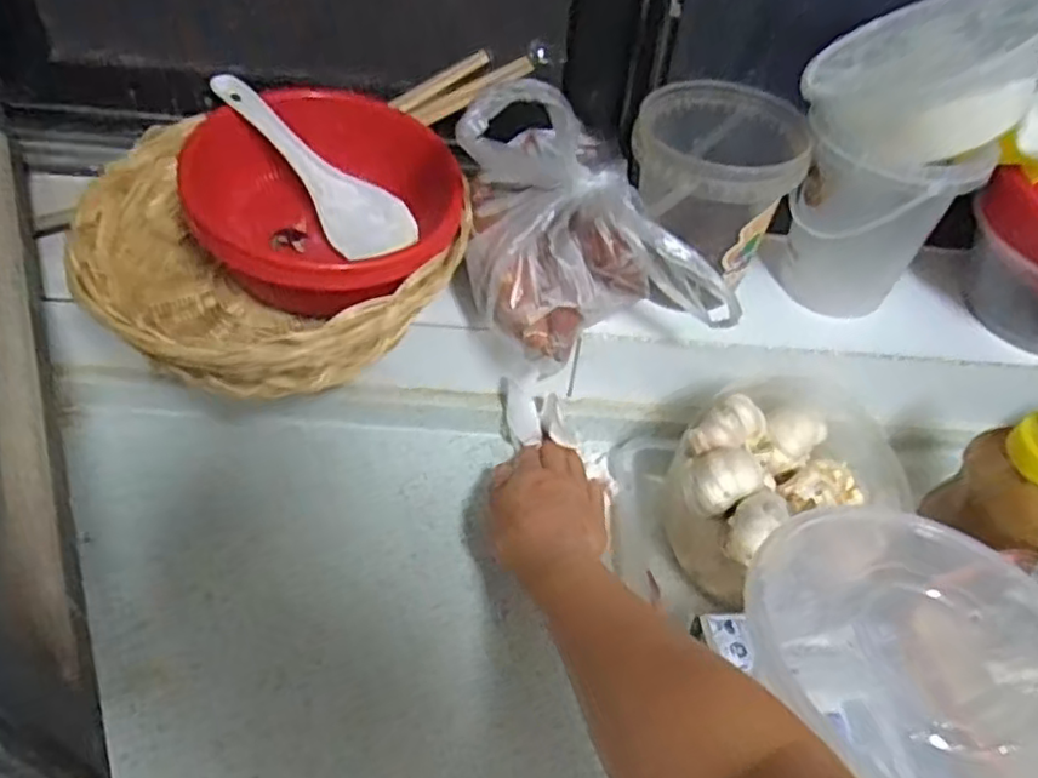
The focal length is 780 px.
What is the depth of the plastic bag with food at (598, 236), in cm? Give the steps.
Edge pixels: (510, 80), (720, 325)
Real span: about 21.9 cm
Span in the image = sqrt((720 - 510)^2 + (325 - 80)^2) = 323 px
Distance from the camera = focal length * real span / span in the image = 780 * 21.9 / 323 = 52.9 cm
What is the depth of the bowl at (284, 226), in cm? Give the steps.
Edge pixels: (178, 199), (463, 199)
Real span: about 20.1 cm
Span in the image = 463 - 178 = 285 px
Distance from the camera = focal length * real span / span in the image = 780 * 20.1 / 285 = 55.0 cm
